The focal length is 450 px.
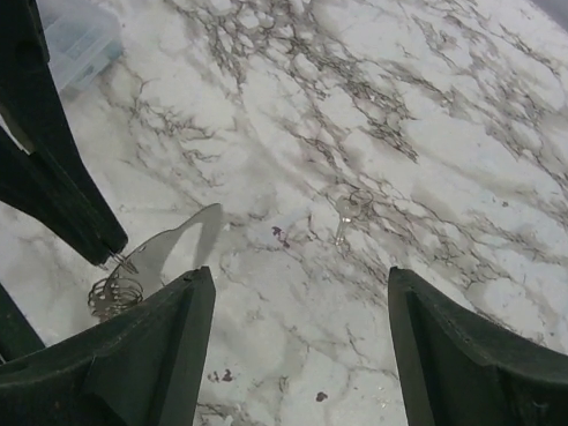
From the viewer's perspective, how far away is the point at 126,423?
8.4 centimetres

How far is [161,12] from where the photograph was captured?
0.531 m

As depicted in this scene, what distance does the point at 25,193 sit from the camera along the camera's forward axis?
15.4 cm

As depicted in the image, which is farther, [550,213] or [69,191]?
[550,213]

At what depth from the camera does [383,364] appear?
386 mm

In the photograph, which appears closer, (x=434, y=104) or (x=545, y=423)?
(x=545, y=423)

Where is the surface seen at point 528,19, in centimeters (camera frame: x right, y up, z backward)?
(33.1, 26.3, -59.0)

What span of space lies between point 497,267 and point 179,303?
1.300 feet

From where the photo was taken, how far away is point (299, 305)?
0.401 metres

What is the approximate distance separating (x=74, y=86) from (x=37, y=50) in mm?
340

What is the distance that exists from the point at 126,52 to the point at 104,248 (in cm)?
38.5

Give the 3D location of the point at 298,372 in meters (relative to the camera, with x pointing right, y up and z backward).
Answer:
(0.012, -0.134, -0.378)

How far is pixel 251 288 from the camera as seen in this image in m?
0.405

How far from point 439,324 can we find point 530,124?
20.15 inches

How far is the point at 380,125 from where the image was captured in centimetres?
49.2

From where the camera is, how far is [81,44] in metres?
0.455

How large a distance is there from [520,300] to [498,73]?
288 millimetres

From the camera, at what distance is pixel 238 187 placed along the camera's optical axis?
446 millimetres

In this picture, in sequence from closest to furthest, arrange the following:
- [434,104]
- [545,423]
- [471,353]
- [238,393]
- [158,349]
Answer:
1. [545,423]
2. [471,353]
3. [158,349]
4. [238,393]
5. [434,104]

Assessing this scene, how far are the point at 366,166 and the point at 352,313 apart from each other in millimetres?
155

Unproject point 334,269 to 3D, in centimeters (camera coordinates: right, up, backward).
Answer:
(4.7, -5.3, -41.8)

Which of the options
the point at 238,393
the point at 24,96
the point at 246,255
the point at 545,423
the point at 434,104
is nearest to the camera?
the point at 545,423

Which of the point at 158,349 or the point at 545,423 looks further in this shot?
the point at 158,349
